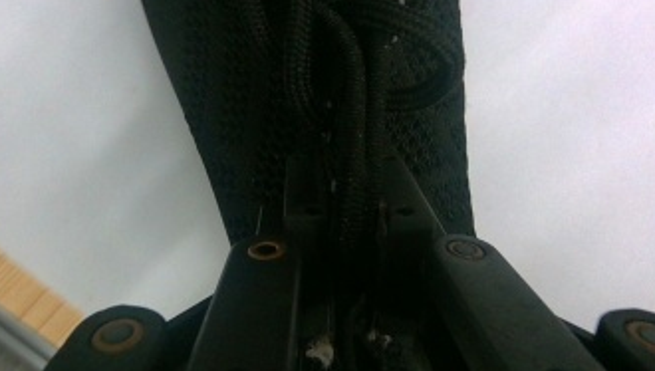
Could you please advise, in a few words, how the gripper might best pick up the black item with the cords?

Grip it gently, avoiding snagged cords.

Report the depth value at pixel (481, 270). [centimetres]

6.7 centimetres

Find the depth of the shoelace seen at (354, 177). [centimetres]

8.4 centimetres

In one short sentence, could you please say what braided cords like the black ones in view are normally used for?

They are normally used for tying or fastening things, such as shoes.

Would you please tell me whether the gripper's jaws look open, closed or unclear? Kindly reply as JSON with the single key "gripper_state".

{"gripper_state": "unclear"}

